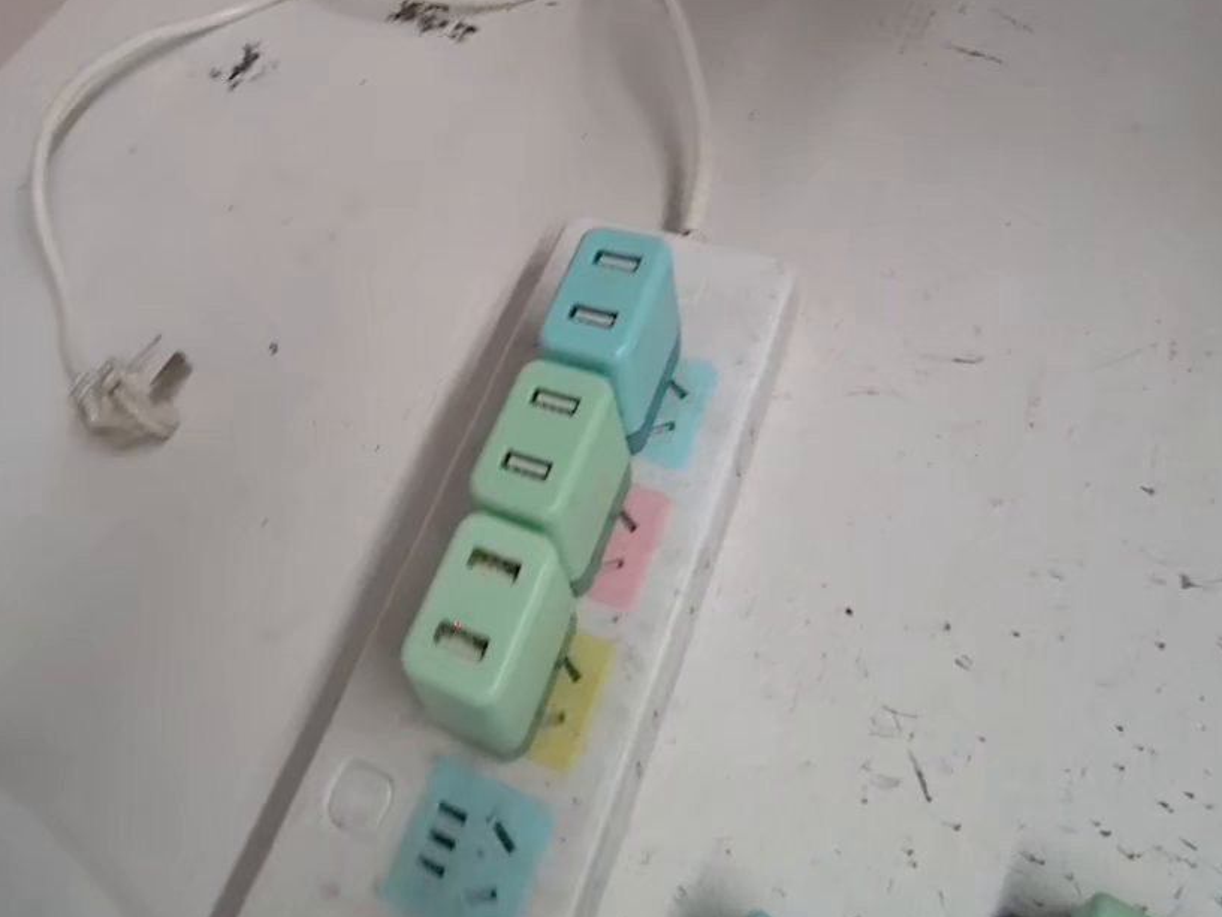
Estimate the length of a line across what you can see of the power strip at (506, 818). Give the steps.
True size ≈ 7.9 cm
Opposite edges: (324, 733), (610, 867)
Apparent size = √((610 - 324)² + (867 - 733)²) = 316 px
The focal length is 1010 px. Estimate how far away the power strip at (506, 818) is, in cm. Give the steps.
Depth = focal length × true size / apparent size = 1010 × 7.9 / 316 = 25.2 cm
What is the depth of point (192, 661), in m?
0.324
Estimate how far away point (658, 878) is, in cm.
25.9
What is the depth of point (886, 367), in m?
0.317
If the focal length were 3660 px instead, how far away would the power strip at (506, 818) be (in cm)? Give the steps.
Depth = focal length × true size / apparent size = 3660 × 7.9 / 316 = 91.5 cm
